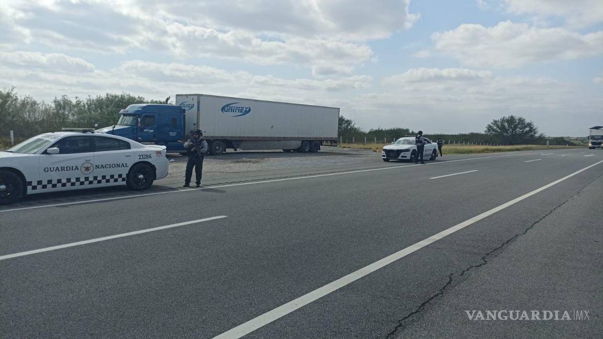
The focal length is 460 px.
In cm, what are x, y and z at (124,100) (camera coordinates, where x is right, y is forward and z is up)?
(-2000, 5234, 777)

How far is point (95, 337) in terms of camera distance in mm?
3391

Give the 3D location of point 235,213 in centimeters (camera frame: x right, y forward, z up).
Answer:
(-119, 834, -80)

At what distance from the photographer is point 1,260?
5211mm

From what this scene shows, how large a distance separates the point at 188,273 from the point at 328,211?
4.26 metres

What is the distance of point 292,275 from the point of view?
486 centimetres

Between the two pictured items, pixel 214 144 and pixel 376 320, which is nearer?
pixel 376 320

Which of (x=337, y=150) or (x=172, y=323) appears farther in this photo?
(x=337, y=150)

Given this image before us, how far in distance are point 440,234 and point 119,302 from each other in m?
4.70

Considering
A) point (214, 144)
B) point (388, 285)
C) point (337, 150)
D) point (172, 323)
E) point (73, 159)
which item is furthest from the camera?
point (337, 150)

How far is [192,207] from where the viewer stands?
8.88 metres

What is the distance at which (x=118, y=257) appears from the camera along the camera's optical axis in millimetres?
5426

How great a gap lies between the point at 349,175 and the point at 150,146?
7.05m

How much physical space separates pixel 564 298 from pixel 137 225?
19.1 feet

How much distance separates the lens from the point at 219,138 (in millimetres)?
27094

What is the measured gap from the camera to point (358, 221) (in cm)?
784

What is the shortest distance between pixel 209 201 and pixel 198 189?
2324mm

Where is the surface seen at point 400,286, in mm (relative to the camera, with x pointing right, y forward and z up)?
(982, 4590, -1158)

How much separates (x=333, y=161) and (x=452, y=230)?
1808cm

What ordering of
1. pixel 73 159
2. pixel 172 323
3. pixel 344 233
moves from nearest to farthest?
pixel 172 323 < pixel 344 233 < pixel 73 159

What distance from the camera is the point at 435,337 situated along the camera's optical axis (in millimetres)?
3512

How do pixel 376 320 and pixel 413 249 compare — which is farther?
pixel 413 249

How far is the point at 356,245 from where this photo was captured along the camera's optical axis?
245 inches
